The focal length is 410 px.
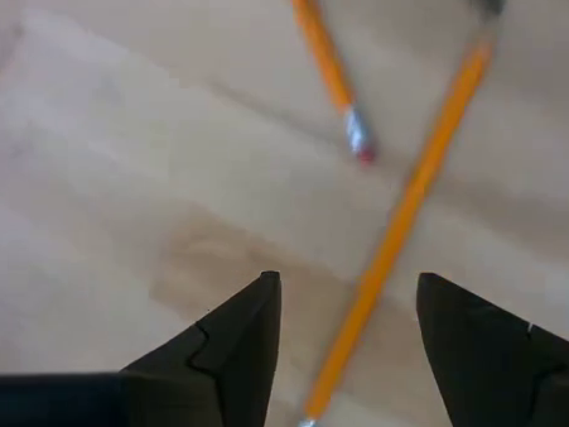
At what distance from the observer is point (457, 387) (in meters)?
0.08

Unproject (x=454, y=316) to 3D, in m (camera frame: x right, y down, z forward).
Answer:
(0.035, 0.021, 0.080)

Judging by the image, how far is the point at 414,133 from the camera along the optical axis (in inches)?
6.18

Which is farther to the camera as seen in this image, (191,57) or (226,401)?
(191,57)

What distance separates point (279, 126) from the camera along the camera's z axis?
0.16 meters

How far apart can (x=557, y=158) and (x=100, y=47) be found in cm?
18.7

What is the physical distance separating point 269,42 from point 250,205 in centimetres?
6.5

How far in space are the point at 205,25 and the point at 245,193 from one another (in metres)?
0.07

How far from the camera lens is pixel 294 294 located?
0.547 ft

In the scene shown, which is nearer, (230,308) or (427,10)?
(230,308)

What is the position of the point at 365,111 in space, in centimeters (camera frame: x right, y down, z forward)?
(3.2, -4.0, 15.9)

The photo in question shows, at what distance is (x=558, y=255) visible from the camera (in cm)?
15.2

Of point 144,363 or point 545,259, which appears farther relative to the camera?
point 545,259

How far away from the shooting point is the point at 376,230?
0.16 meters

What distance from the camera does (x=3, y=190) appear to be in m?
0.18

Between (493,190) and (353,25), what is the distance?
0.08 metres

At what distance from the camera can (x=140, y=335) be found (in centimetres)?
17.6

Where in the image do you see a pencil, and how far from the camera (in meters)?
(393, 238), 0.160 meters
